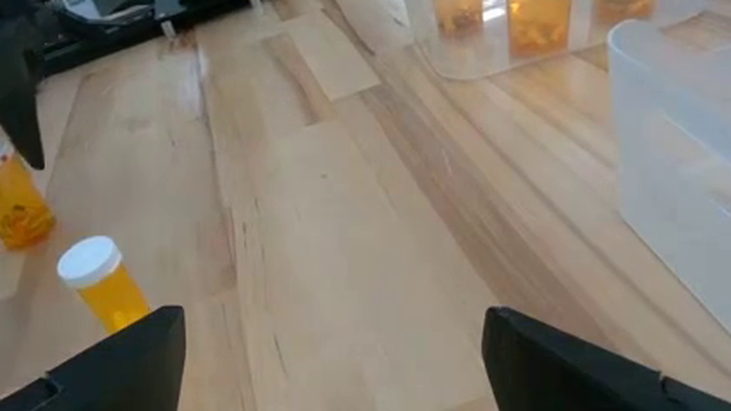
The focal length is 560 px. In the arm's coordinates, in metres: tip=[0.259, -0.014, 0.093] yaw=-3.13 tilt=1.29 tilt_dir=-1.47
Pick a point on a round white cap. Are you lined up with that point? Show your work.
Round white cap: at (92, 260)
Spot straight below the gripper: below the picture
Gap right in the picture ≈ -0.113 m
Gap up in the picture ≈ 0.105 m
Picture right, in the arm's axes = (cos(yaw), sin(yaw)) = (cos(-3.13), sin(-3.13)) = (-1.000, -0.012)
Picture up, in the arm's axes = (-sin(yaw), cos(yaw)) = (0.012, -1.000)
Move = gap right × picture right + gap up × picture up = -0.113 × (-1.000, -0.012) + 0.105 × (0.012, -1.000) = (0.114, -0.104) m
Goal = tip + move = (0.259, -0.014) + (0.114, -0.104) = (0.373, -0.118) m
Length of the move = √(0.114² + (-0.104)²) = 0.154 m
Lined up (within 0.02 m)? 0.154 ≥ 0.02, so no
